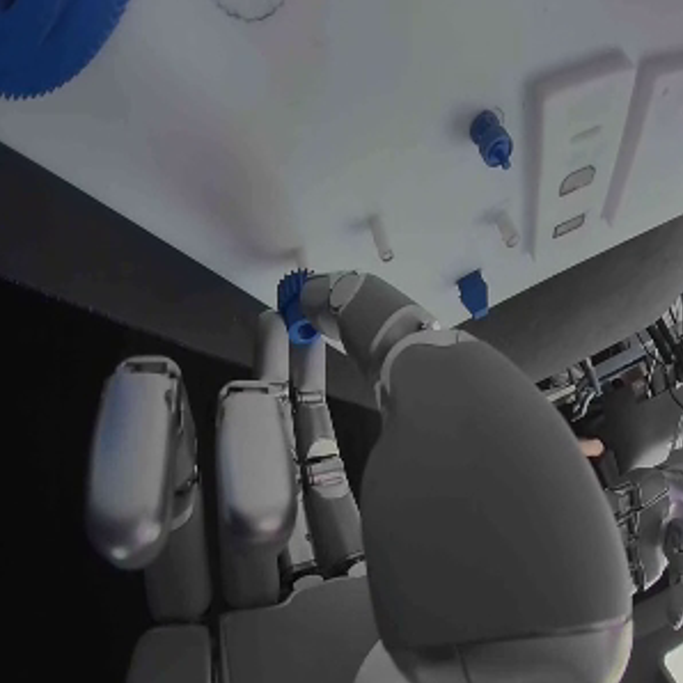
Which is at less depth: pixel x=365, y=248 or pixel x=234, y=246?

pixel x=234, y=246

the depth at pixel x=608, y=161? In cm, please. Just the number.

12.6

How far would I have to move to get from pixel x=448, y=76 to pixel x=608, y=161 in a straight line? In cm, please. Just the number.

11.7

